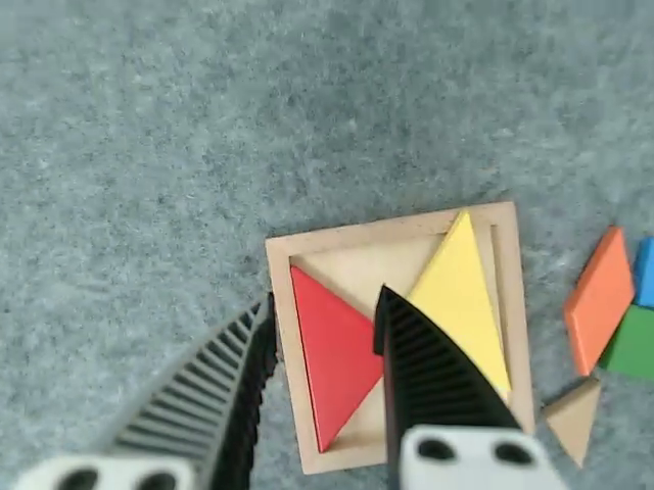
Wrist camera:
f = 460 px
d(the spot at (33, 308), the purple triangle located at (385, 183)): purple triangle not visible
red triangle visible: yes
